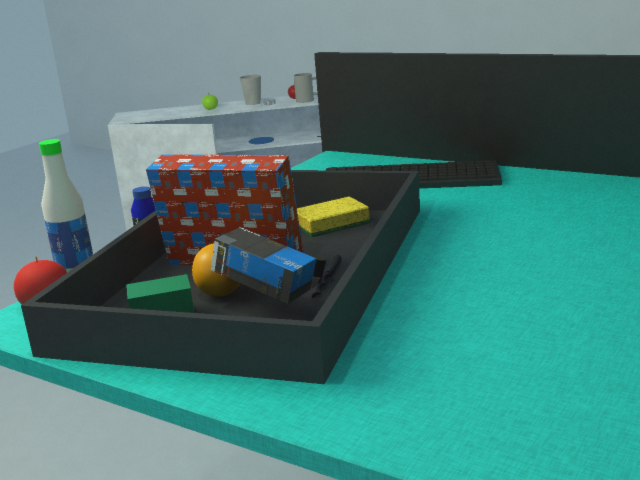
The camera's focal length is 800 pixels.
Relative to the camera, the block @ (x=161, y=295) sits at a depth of 1.08m.
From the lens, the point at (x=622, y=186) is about 1.49m away.
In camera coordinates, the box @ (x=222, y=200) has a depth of 1.21m.
